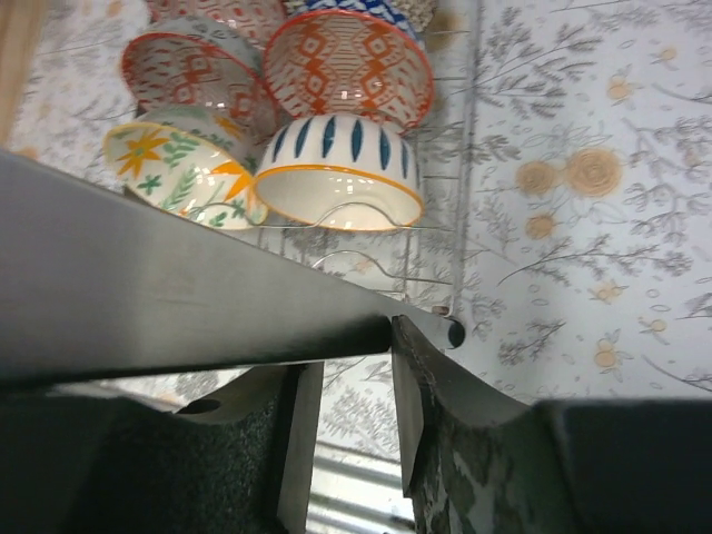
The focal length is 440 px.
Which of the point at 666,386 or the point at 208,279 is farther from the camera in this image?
the point at 666,386

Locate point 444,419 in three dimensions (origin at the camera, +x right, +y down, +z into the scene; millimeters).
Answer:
(13, 23, 67)

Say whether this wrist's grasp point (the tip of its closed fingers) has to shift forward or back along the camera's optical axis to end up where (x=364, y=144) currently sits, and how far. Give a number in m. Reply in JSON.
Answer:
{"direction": "forward", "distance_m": 0.107}

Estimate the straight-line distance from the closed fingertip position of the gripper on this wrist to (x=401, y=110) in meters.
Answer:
0.180

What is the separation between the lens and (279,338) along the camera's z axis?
97mm

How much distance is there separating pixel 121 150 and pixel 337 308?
0.254 m

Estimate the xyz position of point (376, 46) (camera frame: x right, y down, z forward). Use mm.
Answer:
(10, -131, 251)

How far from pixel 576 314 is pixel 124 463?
339 mm

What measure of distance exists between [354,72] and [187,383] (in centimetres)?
31.6

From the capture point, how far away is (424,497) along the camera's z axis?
7.3cm

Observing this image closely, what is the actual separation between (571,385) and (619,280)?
84mm

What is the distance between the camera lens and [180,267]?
0.241ft

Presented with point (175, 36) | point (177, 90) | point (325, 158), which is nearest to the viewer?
point (325, 158)

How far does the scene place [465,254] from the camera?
1.151 ft

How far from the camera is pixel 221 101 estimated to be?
0.304 m

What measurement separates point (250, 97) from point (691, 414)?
31.6 cm

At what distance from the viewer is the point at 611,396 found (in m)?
0.308

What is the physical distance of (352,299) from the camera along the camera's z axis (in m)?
0.124

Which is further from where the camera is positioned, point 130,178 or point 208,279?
point 130,178

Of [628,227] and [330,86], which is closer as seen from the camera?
[330,86]

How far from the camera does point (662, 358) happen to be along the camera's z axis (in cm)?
30.1

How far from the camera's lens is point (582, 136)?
1.100 feet

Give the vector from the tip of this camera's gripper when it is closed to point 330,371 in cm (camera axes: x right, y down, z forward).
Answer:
(-2.4, 6.6, 22.3)

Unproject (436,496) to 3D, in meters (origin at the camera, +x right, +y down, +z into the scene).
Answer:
(0.011, 0.032, 0.062)

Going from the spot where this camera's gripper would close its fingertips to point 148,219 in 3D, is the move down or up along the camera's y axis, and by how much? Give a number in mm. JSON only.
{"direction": "up", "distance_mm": 27}

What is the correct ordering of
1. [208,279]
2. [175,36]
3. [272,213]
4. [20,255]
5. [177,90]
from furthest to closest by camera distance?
[272,213]
[177,90]
[175,36]
[208,279]
[20,255]

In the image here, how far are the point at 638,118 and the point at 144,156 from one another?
0.362 metres
